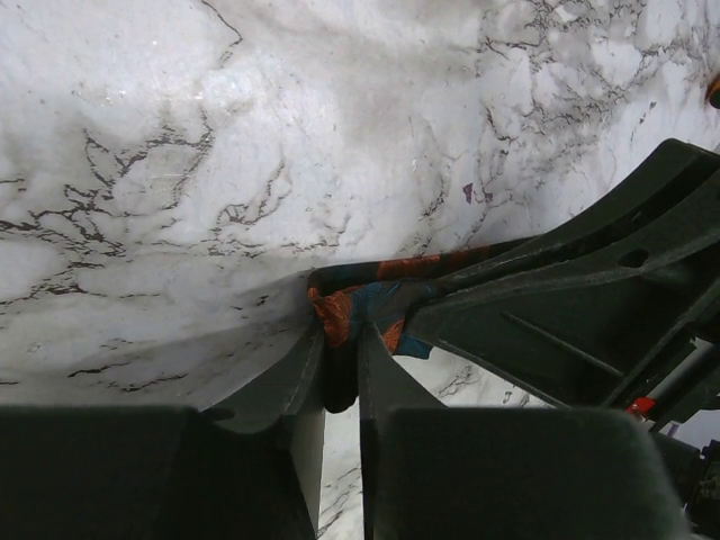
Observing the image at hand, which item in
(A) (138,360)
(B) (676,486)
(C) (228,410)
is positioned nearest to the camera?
(C) (228,410)

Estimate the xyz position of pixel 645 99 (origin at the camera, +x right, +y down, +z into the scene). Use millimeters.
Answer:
(203, -127, 314)

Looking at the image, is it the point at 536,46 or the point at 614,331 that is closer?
the point at 614,331

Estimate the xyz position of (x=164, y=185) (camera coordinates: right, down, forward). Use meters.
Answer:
(-0.051, -0.023, 0.113)

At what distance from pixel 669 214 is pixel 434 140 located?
8.7 centimetres

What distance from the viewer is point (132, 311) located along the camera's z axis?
11.5 cm

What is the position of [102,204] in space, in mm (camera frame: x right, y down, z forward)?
(-63, -17, 105)

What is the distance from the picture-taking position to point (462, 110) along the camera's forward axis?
0.185m

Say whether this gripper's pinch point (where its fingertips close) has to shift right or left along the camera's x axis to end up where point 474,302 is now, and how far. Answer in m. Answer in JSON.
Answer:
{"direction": "right", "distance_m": 0.046}

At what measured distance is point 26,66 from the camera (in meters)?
0.091

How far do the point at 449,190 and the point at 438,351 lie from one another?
3.00 inches

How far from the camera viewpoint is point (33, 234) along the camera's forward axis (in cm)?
9.7

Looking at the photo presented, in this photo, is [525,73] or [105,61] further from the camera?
[525,73]

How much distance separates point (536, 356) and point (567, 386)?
19 millimetres

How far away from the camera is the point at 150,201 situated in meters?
0.112

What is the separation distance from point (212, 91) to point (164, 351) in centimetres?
7.2

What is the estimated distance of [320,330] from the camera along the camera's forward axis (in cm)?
13.4

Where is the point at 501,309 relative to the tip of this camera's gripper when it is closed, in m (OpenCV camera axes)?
(0.057, -0.006, 0.011)

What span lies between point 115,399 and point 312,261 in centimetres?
7.0

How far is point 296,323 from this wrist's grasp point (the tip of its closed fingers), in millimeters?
17

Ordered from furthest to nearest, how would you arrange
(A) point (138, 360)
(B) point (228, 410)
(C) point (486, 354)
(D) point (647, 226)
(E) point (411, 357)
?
(E) point (411, 357), (C) point (486, 354), (D) point (647, 226), (A) point (138, 360), (B) point (228, 410)

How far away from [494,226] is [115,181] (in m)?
0.170

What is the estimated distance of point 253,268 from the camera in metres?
0.136

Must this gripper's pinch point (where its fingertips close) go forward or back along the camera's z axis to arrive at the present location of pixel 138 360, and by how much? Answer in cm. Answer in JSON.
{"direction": "back", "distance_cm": 3.0}

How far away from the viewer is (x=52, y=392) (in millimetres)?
107

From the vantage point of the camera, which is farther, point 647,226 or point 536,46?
point 536,46

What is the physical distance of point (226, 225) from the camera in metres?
0.127
